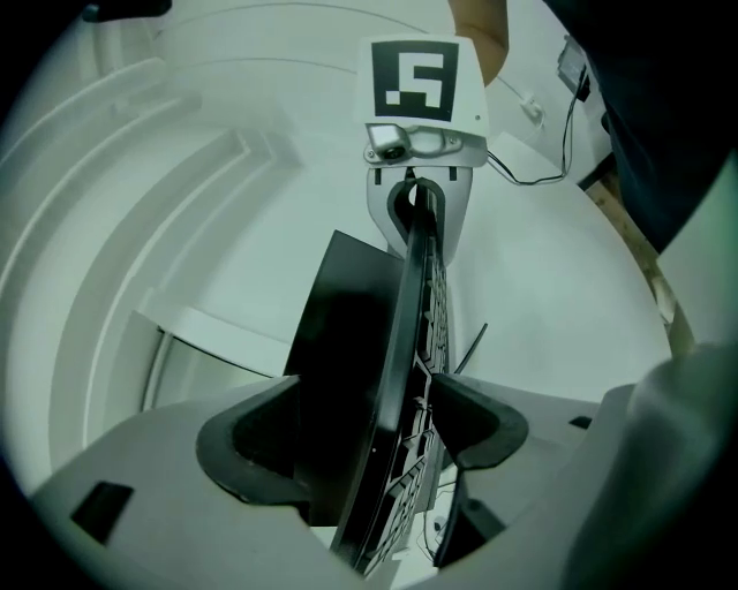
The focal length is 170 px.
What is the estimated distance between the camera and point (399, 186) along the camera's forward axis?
5.57 inches

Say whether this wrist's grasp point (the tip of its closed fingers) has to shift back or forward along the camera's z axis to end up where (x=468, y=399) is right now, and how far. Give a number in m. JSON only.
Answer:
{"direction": "back", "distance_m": 0.057}

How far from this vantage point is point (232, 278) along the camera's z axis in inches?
17.43

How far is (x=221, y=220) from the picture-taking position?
470 mm

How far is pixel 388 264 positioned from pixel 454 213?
1.014 ft

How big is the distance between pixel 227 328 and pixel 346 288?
0.341 meters

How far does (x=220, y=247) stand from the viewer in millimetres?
449

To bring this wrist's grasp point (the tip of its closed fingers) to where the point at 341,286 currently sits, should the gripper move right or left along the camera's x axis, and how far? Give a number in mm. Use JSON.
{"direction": "left", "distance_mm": 68}

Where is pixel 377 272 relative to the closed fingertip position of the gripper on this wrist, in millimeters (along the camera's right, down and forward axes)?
(12, -107, 312)

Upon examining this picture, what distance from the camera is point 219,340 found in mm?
360

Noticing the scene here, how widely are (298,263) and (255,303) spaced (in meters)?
0.189

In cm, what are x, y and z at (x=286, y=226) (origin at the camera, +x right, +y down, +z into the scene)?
(-30.2, -24.9, 57.5)

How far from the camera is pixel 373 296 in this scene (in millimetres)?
390

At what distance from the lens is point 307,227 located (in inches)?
24.01

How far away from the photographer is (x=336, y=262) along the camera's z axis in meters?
0.387

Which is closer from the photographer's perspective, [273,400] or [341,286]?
[273,400]

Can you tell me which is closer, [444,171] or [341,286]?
[444,171]

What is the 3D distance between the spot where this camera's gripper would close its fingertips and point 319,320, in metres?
0.238

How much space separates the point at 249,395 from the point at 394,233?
0.172 metres

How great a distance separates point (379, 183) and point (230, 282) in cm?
51.7

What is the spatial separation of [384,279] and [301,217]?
443mm

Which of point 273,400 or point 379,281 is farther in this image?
point 379,281

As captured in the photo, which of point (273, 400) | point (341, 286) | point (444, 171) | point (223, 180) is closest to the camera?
point (273, 400)

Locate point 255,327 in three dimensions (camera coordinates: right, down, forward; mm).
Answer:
(-320, 94, 433)

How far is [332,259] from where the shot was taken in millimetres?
386

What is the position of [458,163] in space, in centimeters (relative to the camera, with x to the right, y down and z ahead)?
(7.1, -10.5, 11.0)

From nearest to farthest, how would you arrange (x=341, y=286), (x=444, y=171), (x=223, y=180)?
(x=444, y=171), (x=341, y=286), (x=223, y=180)
